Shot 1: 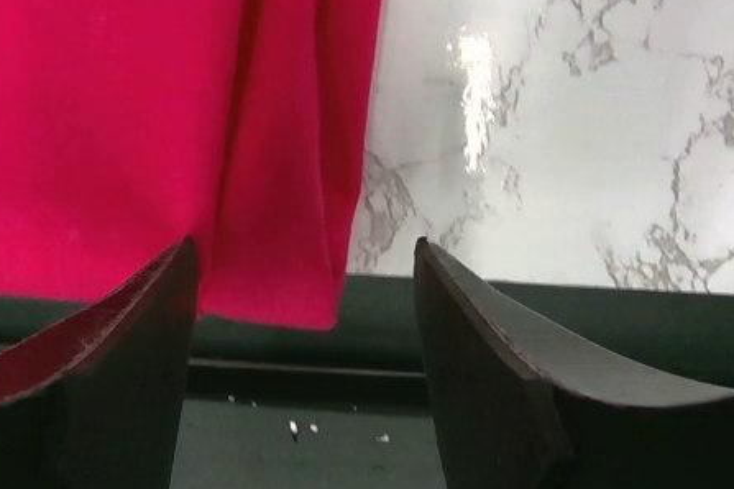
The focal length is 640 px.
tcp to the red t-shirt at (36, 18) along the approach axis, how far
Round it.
5 cm.

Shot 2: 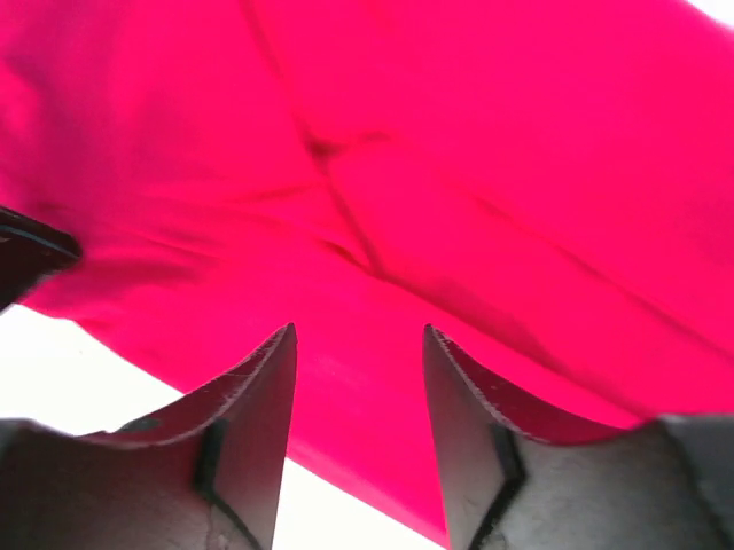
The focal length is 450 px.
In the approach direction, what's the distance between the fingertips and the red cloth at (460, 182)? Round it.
7 cm.

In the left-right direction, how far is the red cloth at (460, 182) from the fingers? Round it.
Right by 4 cm.

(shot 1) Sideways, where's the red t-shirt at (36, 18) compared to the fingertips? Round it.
Left by 7 cm.

